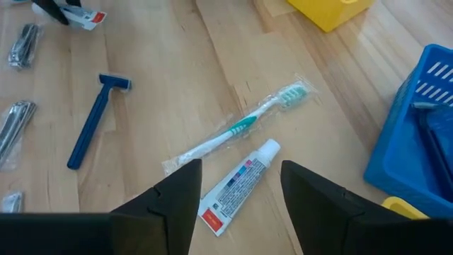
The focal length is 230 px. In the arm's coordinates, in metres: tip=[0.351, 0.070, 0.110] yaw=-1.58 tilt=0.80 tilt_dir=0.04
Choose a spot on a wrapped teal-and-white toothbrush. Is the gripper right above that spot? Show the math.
Wrapped teal-and-white toothbrush: pixel (241, 127)
Where the gripper would land: (242, 200)
Gap right in the picture ≈ 0.001 m
Gap up in the picture ≈ 0.075 m
Picture right, in the arm's axes = (cos(yaw), sin(yaw)) = (cos(-1.58), sin(-1.58)) = (-0.009, -1.000)
Picture up, in the arm's axes = (-sin(yaw), cos(yaw)) = (1.000, -0.009)
Move = gap right * picture right + gap up * picture up = 0.001 * (-0.009, -1.000) + 0.075 * (1.000, -0.009) = (0.075, -0.002) m
New position = tip + move = (0.351, 0.070) + (0.075, -0.002) = (0.426, 0.068) m
Length of the move = sqrt(0.075^2 + (-0.002)^2) = 0.075 m
Lined up (within 0.02 m)? 0.075 >= 0.02, so no
